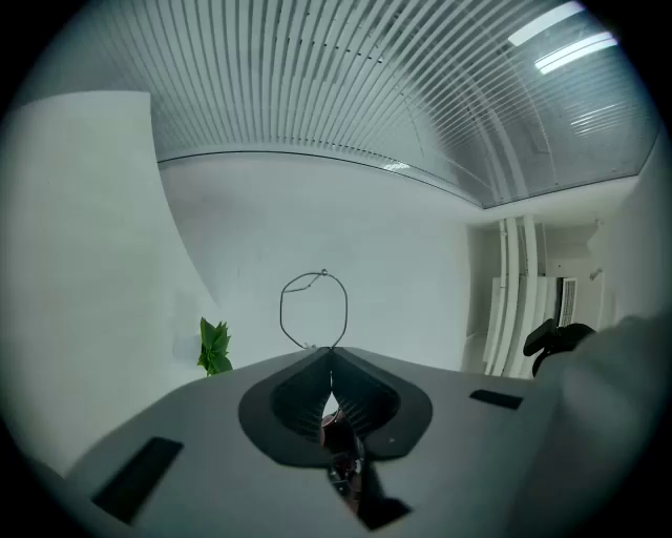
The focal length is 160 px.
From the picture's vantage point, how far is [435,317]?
101.5 cm

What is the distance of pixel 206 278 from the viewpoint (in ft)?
1.773

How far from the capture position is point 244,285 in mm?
601

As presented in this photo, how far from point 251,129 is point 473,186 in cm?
103.4

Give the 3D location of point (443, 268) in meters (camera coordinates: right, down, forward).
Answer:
(0.795, 0.000, 1.058)

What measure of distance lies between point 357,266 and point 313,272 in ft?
0.740

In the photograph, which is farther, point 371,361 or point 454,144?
point 454,144

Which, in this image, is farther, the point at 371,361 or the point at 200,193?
the point at 200,193

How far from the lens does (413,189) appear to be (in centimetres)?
66.1

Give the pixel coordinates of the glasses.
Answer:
(281, 311)

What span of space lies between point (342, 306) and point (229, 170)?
72.7 centimetres

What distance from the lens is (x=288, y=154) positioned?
1.370 ft

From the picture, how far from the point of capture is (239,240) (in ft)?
1.940

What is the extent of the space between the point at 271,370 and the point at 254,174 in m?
0.622

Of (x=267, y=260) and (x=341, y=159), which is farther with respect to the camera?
(x=267, y=260)

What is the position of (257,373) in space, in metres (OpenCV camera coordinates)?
(-0.040, 0.053, 0.067)

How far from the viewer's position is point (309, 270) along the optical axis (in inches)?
27.58

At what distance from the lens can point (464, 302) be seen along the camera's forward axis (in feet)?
3.887
